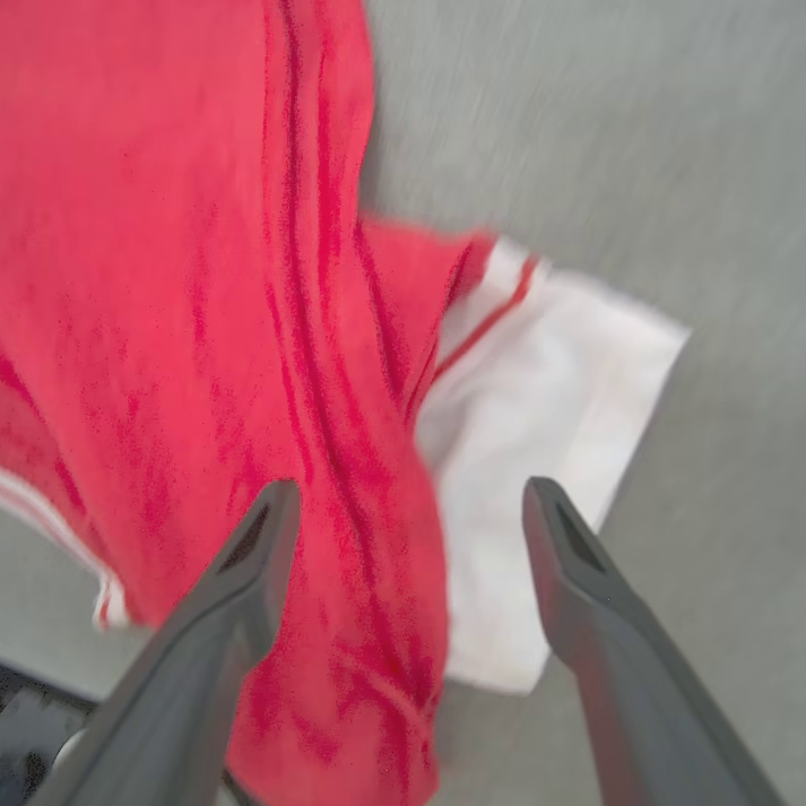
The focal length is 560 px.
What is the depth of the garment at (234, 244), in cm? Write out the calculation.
Real span ≈ 20.5 cm
Endpoints: (26, 522), (371, 64)
Span in the image = √((371 − 26)² + (522 − 64)²) = 573 px
Distance from the camera = focal length × real span ÷ span in the image = 560 × 20.5 ÷ 573 = 20.0 cm
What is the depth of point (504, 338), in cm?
16.8
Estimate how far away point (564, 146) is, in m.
0.165
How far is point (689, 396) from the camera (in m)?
0.159
